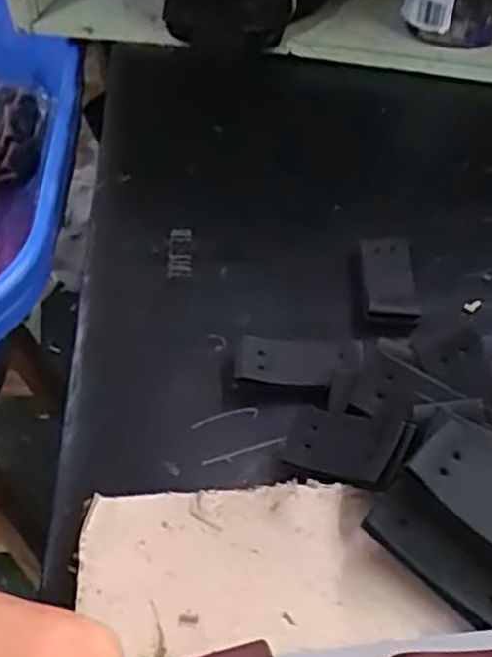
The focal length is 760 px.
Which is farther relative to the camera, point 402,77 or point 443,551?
point 402,77

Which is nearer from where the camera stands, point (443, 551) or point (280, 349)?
point (443, 551)

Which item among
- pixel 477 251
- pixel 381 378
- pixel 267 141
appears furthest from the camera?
pixel 267 141

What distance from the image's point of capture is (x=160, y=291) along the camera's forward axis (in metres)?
0.423

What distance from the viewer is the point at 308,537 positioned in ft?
0.910

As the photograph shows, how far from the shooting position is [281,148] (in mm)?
548

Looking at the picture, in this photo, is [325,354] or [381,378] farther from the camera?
[325,354]

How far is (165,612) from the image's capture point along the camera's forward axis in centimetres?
25.5

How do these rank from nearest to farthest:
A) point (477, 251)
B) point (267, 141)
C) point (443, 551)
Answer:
point (443, 551)
point (477, 251)
point (267, 141)

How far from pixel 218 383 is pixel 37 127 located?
52.6 cm

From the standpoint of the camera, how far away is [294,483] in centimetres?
29.2

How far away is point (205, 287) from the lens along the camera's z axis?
0.422 meters

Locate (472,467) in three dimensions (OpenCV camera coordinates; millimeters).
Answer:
(80, 49, 264)

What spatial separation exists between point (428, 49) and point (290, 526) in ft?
1.449

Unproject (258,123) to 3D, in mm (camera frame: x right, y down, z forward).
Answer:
(8, -135, 533)

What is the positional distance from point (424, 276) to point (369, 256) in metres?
0.033

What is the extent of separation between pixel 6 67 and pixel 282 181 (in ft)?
1.331

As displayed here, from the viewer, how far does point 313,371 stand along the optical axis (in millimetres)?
361

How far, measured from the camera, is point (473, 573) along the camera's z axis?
0.821 ft

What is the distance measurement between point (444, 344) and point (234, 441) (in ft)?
0.333

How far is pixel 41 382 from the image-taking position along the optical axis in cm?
105.0

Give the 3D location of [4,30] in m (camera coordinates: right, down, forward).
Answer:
(-0.242, -0.294, 0.806)

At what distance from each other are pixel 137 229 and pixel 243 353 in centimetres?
14.4
